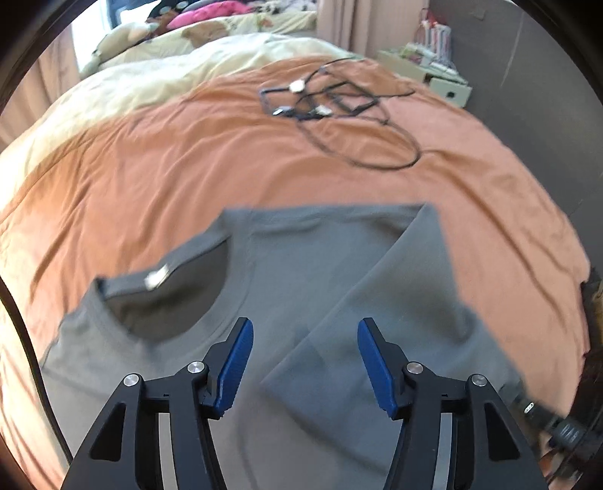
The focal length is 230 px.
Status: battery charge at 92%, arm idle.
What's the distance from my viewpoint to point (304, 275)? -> 18.9 cm
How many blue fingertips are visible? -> Two blue fingertips
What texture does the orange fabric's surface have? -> Wrinkled and creased
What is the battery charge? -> The battery charge is 92%.
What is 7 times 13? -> It is 91
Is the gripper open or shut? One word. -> Open
